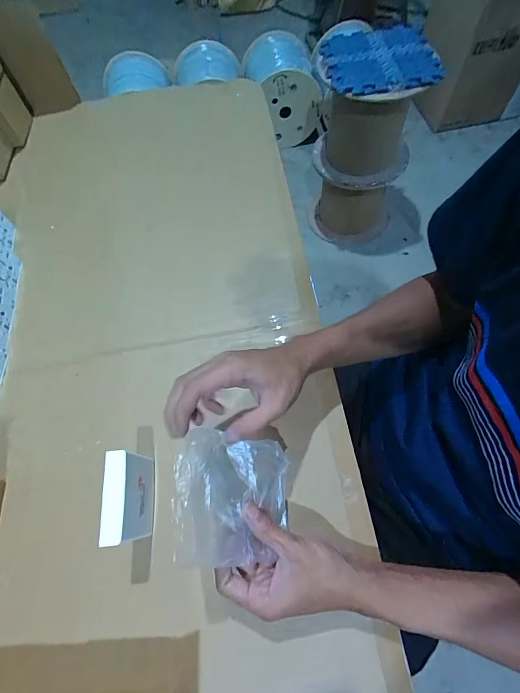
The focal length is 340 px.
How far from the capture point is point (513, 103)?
67.00 inches

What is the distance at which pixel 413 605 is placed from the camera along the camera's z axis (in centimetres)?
31.1

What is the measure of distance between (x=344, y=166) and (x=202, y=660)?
4.845 feet

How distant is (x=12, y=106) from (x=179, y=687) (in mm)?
968

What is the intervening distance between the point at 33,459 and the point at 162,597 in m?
0.23

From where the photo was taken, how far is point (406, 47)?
3.365 ft

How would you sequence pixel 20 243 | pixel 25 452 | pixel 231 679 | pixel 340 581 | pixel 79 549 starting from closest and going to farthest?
pixel 340 581, pixel 231 679, pixel 79 549, pixel 25 452, pixel 20 243

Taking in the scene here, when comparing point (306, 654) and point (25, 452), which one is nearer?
point (306, 654)

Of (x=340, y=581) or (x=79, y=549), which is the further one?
(x=79, y=549)

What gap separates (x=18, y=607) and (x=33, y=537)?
0.07 metres

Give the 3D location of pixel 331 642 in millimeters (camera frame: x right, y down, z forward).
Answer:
(71, 295, 341)

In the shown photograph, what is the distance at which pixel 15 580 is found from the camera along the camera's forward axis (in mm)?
379

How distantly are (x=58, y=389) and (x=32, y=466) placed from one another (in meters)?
0.10

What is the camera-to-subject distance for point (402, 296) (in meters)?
0.41

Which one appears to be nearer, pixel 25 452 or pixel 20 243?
pixel 25 452

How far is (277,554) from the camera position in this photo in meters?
0.33

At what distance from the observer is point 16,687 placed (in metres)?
0.34

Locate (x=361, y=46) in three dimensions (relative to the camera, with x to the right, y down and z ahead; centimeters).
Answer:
(30.8, -90.8, 103.8)

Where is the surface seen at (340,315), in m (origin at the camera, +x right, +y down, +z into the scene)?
(0.324, -0.126, 1.381)

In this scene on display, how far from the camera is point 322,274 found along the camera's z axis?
141.6 cm

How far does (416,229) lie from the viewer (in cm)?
153.5

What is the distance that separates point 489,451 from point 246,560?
0.26 metres

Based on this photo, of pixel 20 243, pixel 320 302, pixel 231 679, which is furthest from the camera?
pixel 320 302
